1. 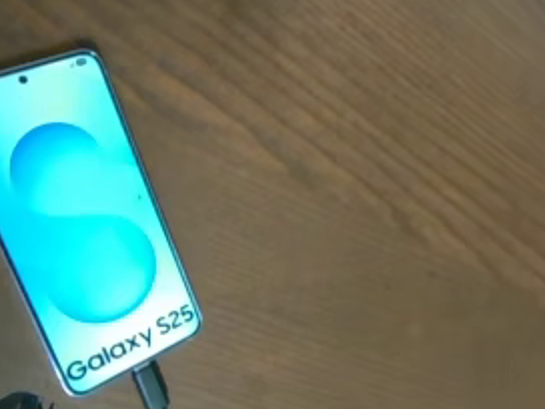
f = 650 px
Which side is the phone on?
Left
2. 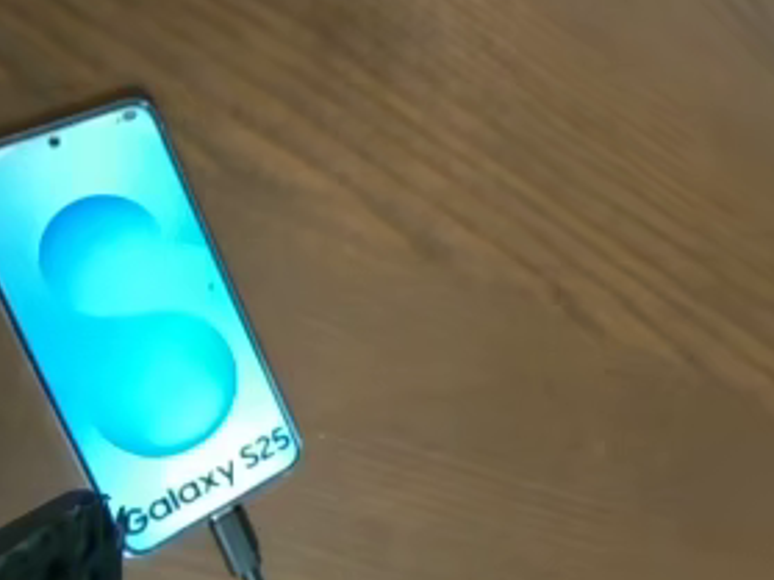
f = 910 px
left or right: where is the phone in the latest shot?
Left
